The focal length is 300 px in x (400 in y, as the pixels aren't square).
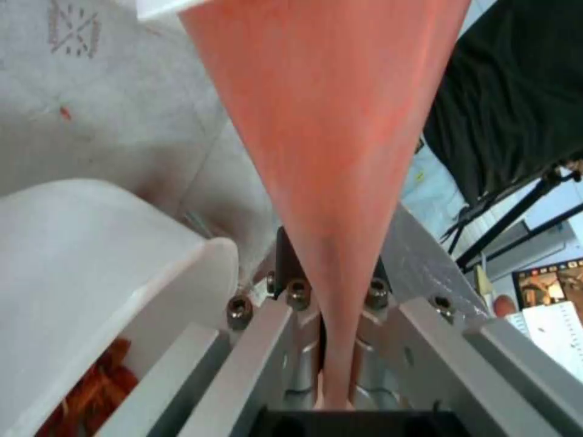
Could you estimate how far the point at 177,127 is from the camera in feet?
0.724

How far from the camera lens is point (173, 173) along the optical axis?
0.835 ft

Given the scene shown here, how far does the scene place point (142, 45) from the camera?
6.56 inches

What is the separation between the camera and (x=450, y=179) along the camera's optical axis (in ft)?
2.585

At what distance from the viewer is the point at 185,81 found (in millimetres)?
194

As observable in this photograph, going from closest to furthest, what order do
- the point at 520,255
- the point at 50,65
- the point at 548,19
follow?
1. the point at 50,65
2. the point at 548,19
3. the point at 520,255

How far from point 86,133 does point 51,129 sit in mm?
18

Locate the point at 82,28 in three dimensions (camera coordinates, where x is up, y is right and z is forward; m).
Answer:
(0.072, -0.107, 0.148)

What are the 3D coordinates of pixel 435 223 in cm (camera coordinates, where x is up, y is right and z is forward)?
(-1.4, 40.8, 83.8)

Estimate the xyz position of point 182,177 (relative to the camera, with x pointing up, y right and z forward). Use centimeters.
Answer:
(2.7, -9.9, 26.5)

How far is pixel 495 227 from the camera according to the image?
998 millimetres

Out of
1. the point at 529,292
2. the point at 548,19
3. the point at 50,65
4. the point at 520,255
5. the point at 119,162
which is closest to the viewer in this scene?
the point at 50,65

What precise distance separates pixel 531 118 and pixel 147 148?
789 mm

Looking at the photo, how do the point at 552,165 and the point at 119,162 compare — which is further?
the point at 552,165

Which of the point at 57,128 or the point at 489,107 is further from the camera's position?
the point at 489,107

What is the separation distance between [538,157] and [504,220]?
328mm

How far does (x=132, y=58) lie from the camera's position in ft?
0.557

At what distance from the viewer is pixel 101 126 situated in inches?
7.47

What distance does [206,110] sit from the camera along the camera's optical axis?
0.723 ft

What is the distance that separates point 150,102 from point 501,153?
0.801 meters

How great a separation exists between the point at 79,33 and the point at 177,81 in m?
0.055

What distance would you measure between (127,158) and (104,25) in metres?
0.083

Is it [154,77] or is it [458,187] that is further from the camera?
[458,187]
